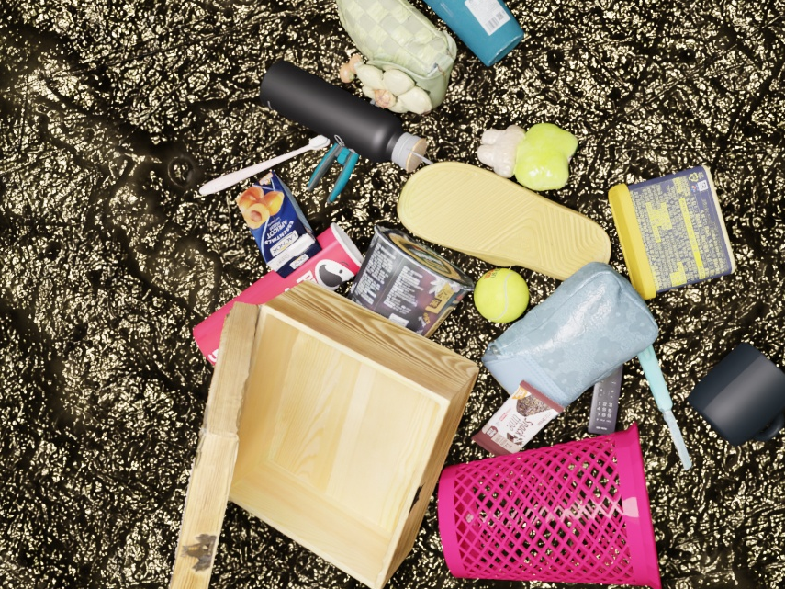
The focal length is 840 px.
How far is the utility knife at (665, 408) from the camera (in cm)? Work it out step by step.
Opposite edges: (644, 349), (691, 466)
Physical size across the line of sight ≈ 15.1 cm
Apparent size = sqrt((691 - 644)^2 + (466 - 349)^2) = 126 px
Distance = focal length * physical size / apparent size = 840 * 15.1 / 126 = 100.7 cm
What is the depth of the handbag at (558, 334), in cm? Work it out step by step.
Opposite edges: (505, 390), (634, 289)
Physical size across the line of sight ≈ 19.0 cm
Apparent size = sqrt((634 - 505)^2 + (390 - 289)^2) = 164 px
Distance = focal length * physical size / apparent size = 840 * 19.0 / 164 = 97.3 cm
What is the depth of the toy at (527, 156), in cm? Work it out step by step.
Opposite edges: (477, 149), (576, 149)
Physical size across the line of sight ≈ 11.8 cm
Apparent size = 576 - 477 = 99 px
Distance = focal length * physical size / apparent size = 840 * 11.8 / 99 = 100.1 cm
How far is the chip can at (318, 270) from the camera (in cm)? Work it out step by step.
Opposite edges: (203, 355), (353, 242)
Physical size across the line of sight ≈ 23.2 cm
Apparent size = sqrt((353 - 203)^2 + (355 - 242)^2) = 188 px
Distance = focal length * physical size / apparent size = 840 * 23.2 / 188 = 103.7 cm
